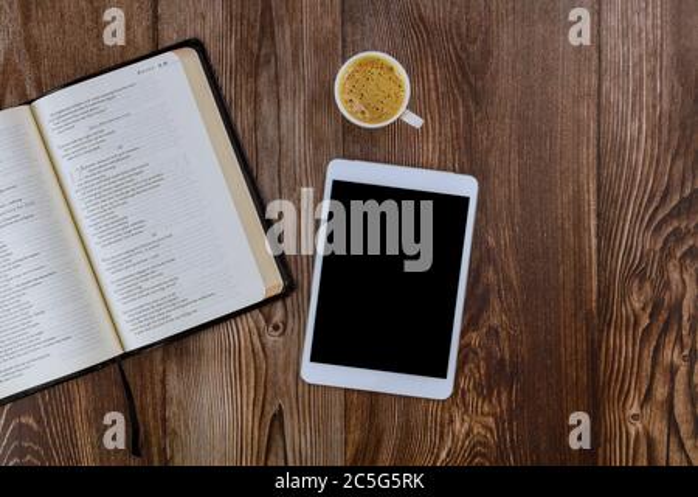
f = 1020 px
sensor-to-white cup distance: 90.0cm
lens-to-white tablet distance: 90.3cm
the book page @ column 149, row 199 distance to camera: 89.5cm
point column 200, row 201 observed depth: 89.7cm
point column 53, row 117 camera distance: 89.0cm
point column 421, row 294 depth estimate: 90.2cm
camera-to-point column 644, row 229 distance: 91.2cm
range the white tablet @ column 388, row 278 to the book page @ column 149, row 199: 22.1cm
